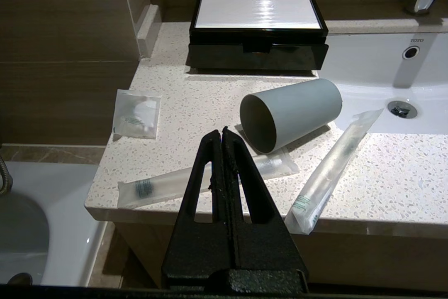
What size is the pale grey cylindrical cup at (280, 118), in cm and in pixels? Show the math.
Physical size ≈ 12.6 cm
Edge pixels: (243, 127), (341, 104)
Apparent size = √((341 - 243)² + (127 - 104)²) = 101 px
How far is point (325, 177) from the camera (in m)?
0.304
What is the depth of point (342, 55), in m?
0.580
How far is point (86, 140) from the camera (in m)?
0.701
